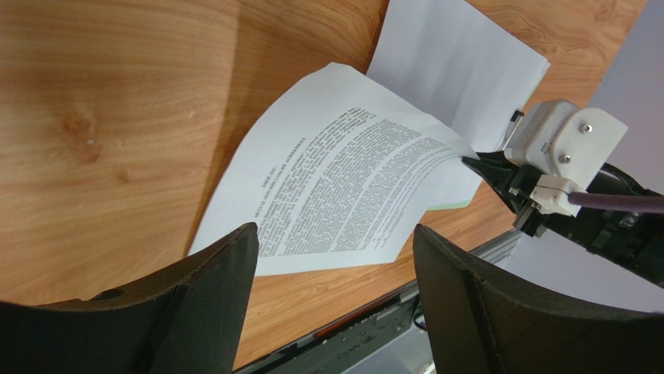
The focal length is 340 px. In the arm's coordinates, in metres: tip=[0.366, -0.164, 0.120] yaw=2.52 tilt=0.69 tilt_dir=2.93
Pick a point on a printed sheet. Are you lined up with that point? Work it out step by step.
Printed sheet: at (350, 187)
Where the gripper would land if lowered straight down: (233, 139)
Error right in the image ≈ 0.105 m
Error up in the image ≈ -0.083 m
Image right, in the arm's axes = (cos(yaw), sin(yaw)) = (cos(2.52), sin(2.52)) = (-0.813, 0.582)
Image up, in the arm's axes = (-sin(yaw), cos(yaw)) = (-0.582, -0.813)
Move = error right * image right + error up * image up = 0.105 * (-0.813, 0.582) + (-0.083) * (-0.582, -0.813) = (-0.037, 0.129) m
Target = tip + move = (0.366, -0.164) + (-0.037, 0.129) = (0.329, -0.035) m
Length of the move = sqrt((-0.037)^2 + 0.129^2) = 0.134 m
Lined up (within 0.02 m)? 0.134 >= 0.02, so no
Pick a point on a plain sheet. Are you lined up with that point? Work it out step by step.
Plain sheet: at (460, 62)
Where the gripper would land if lowered straight down: (233, 139)
Error right in the image ≈ 0.233 m
Error up in the image ≈ 0.015 m
Image right, in the arm's axes = (cos(yaw), sin(yaw)) = (cos(2.52), sin(2.52)) = (-0.813, 0.582)
Image up, in the arm's axes = (-sin(yaw), cos(yaw)) = (-0.582, -0.813)
Move = error right * image right + error up * image up = 0.233 * (-0.813, 0.582) + 0.015 * (-0.582, -0.813) = (-0.198, 0.123) m
Target = tip + move = (0.366, -0.164) + (-0.198, 0.123) = (0.168, -0.041) m
Length of the move = sqrt((-0.198)^2 + 0.123^2) = 0.233 m
Lined up (within 0.02 m)? 0.233 >= 0.02, so no
